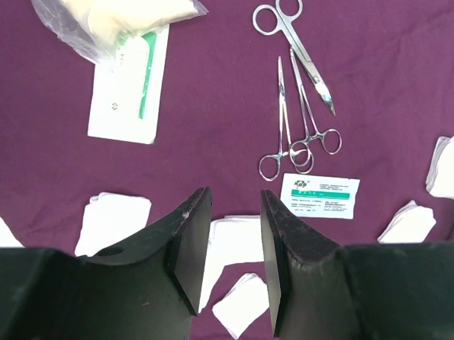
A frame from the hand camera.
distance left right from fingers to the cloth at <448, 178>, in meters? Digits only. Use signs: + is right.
0.248
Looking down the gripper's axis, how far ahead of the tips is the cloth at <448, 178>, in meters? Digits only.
0.125
